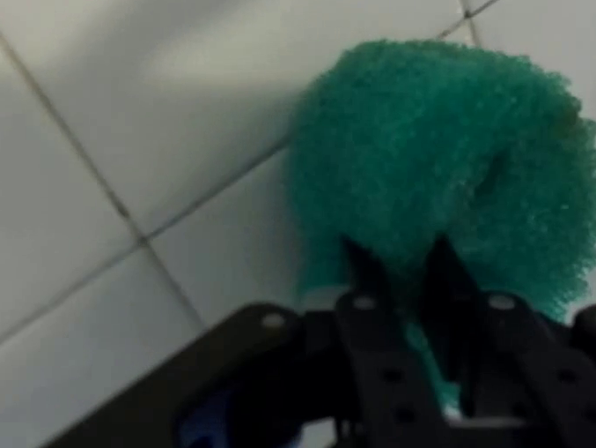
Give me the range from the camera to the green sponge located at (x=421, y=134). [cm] approx. 14.5 cm
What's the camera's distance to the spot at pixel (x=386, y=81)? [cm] approx. 14.9 cm
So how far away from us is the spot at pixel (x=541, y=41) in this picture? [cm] approx. 20.6 cm
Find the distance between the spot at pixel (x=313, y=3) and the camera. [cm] approx. 16.6 cm
